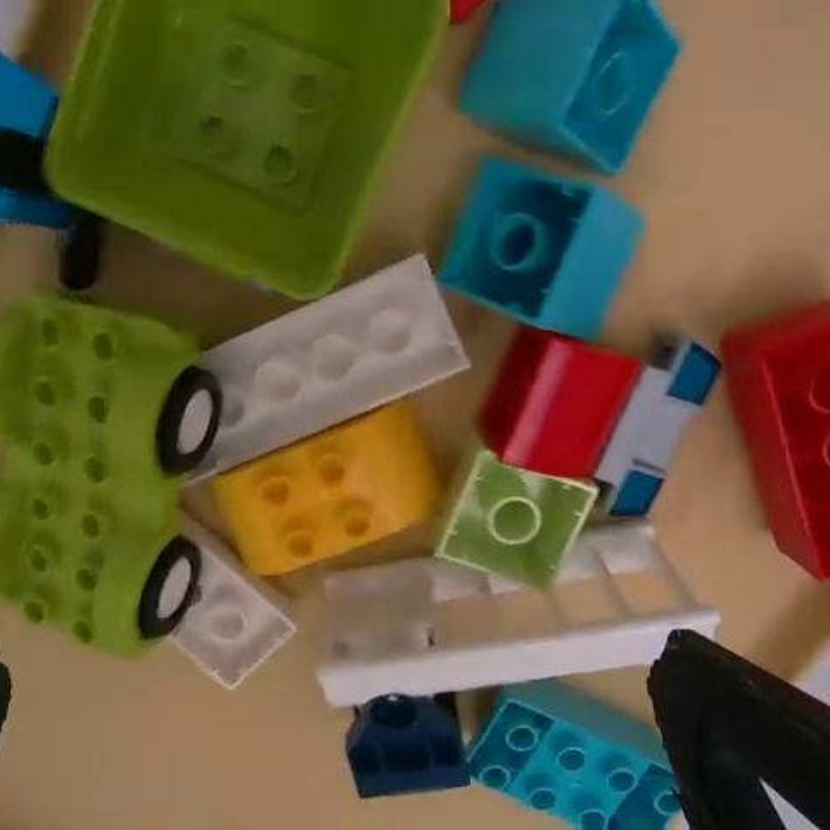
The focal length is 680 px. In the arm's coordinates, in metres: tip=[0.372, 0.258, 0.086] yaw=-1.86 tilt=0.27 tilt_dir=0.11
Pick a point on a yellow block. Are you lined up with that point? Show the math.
Yellow block: at (355, 483)
Where the gripper would land: (359, 484)
Gap right in the picture ≈ -0.001 m
Gap up in the picture ≈ 0.000 m
Picture right, in the arm's axes = (cos(yaw), sin(yaw)) = (cos(-1.86), sin(-1.86)) = (-0.285, -0.958)
Picture up, in the arm's axes = (-sin(yaw), cos(yaw)) = (0.958, -0.285)
Move = gap right × picture right + gap up × picture up = -0.001 × (-0.285, -0.958) + 0.000 × (0.958, -0.285) = (0.000, 0.001) m
Target = tip + move = (0.372, 0.258) + (0.000, 0.001) = (0.372, 0.259) m
Length of the move = √(0.000² + 0.001²) = 0.001 m
Lined up (within 0.02 m)? 0.001 < 0.02, so yes
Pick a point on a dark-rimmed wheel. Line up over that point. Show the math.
Dark-rimmed wheel: at (175, 574)
Where the gripper would land: (359, 484)
Gap right in the picture ≈ -0.050 m
Gap up in the picture ≈ -0.026 m
Picture right, in the arm's axes = (cos(yaw), sin(yaw)) = (cos(-1.86), sin(-1.86)) = (-0.285, -0.958)
Picture up, in the arm's axes = (-sin(yaw), cos(yaw)) = (0.958, -0.285)
Move = gap right × picture right + gap up × picture up = -0.050 × (-0.285, -0.958) + (-0.026) × (0.958, -0.285) = (-0.011, 0.055) m
Target = tip + move = (0.372, 0.258) + (-0.011, 0.055) = (0.361, 0.313) m
Length of the move = √((-0.011)² + 0.055²) = 0.056 m
Lined up already (within 0.02 m)? 0.056 ≥ 0.02, so no
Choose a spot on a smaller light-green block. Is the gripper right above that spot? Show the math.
Smaller light-green block: at (517, 519)
Where the gripper would land: (359, 484)
Gap right in the picture ≈ 0.041 m
Gap up in the picture ≈ -0.010 m
Picture right, in the arm's axes = (cos(yaw), sin(yaw)) = (cos(-1.86), sin(-1.86)) = (-0.285, -0.958)
Picture up, in the arm's axes = (-sin(yaw), cos(yaw)) = (0.958, -0.285)
Move = gap right × picture right + gap up × picture up = 0.041 × (-0.285, -0.958) + (-0.010) × (0.958, -0.285) = (-0.021, -0.036) m
Target = tip + move = (0.372, 0.258) + (-0.021, -0.036) = (0.351, 0.222) m
Length of the move = √((-0.021)² + (-0.036)²) = 0.042 m
Lined up (within 0.02 m)? 0.042 ≥ 0.02, so no
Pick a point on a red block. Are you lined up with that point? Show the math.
Red block: at (555, 402)
Where the gripper would land: (359, 484)
Gap right in the picture ≈ 0.047 m
Gap up in the picture ≈ 0.023 m
Picture right, in the arm's axes = (cos(yaw), sin(yaw)) = (cos(-1.86), sin(-1.86)) = (-0.285, -0.958)
Picture up, in the arm's axes = (-sin(yaw), cos(yaw)) = (0.958, -0.285)
Move = gap right × picture right + gap up × picture up = 0.047 × (-0.285, -0.958) + 0.023 × (0.958, -0.285) = (0.009, -0.052) m
Target = tip + move = (0.372, 0.258) + (0.009, -0.052) = (0.381, 0.206) m
Length of the move = √(0.009² + (-0.052)²) = 0.053 m
Lined up (within 0.02 m)? 0.053 ≥ 0.02, so no
